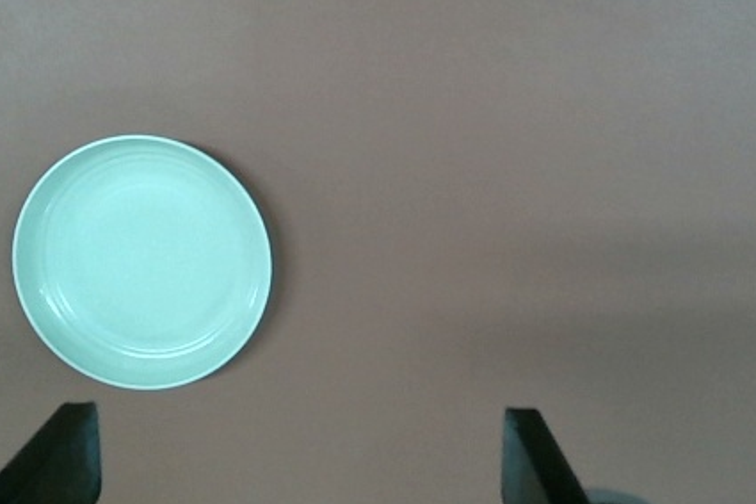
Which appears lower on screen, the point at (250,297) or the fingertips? In the photo, the fingertips appear lower than the point at (250,297).
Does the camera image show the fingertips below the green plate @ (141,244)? Yep.
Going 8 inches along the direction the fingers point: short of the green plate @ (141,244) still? Yep.
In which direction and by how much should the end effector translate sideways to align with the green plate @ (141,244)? 6 inches to the left, approximately.
